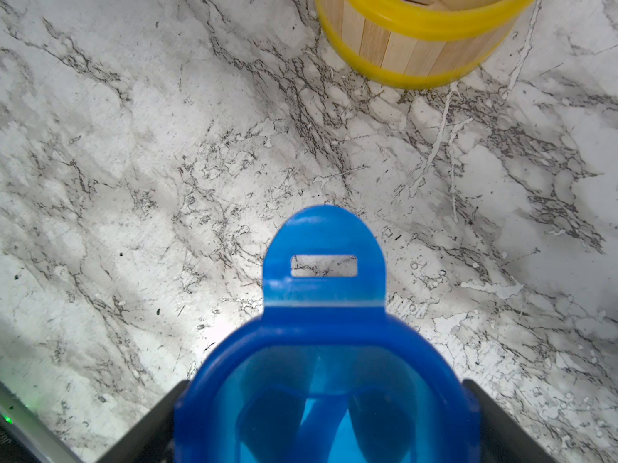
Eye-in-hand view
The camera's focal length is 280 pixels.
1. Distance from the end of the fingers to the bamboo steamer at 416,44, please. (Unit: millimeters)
approximately 199 mm
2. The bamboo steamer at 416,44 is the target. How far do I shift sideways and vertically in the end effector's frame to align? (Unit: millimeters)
right 56 mm and up 114 mm
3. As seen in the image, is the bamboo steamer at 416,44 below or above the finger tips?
above
